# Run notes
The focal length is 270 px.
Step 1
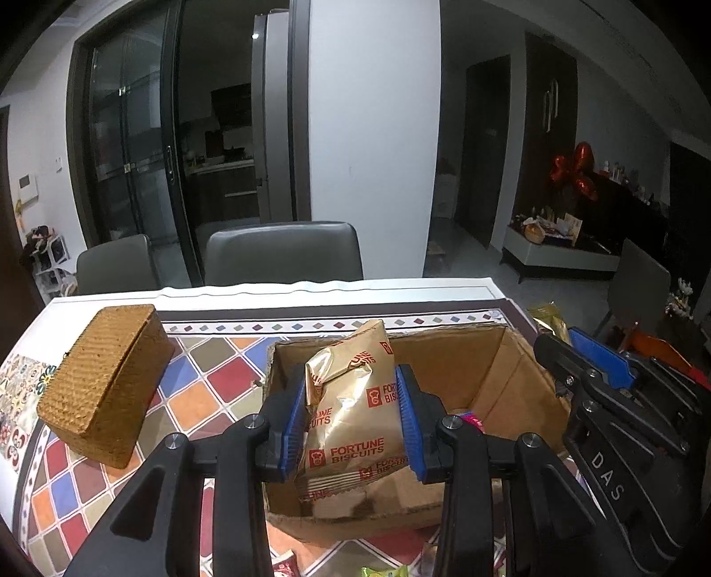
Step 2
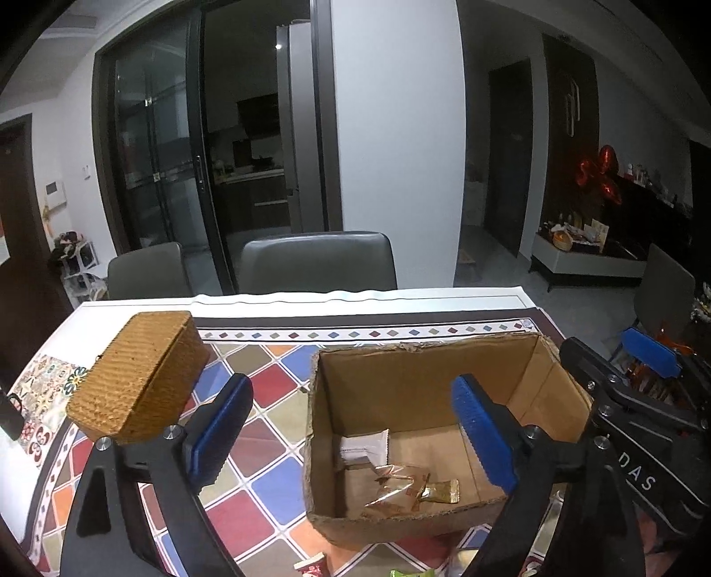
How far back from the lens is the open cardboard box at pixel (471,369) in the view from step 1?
1 foot
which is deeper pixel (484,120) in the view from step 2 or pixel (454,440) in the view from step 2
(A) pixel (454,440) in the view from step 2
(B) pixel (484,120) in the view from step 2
B
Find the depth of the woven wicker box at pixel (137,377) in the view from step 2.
1 foot
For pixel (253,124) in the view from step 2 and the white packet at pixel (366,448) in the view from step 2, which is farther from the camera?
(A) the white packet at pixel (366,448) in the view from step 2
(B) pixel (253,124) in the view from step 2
B
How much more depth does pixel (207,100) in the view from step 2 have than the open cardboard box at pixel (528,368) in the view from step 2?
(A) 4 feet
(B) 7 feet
B
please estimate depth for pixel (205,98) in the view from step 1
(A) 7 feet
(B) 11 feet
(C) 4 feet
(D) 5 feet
A
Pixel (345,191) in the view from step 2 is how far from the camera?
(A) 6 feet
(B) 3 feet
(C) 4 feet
C
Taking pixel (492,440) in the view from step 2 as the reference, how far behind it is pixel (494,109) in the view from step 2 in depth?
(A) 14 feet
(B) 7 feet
B
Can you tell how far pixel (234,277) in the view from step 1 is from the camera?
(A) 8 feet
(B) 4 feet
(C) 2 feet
C
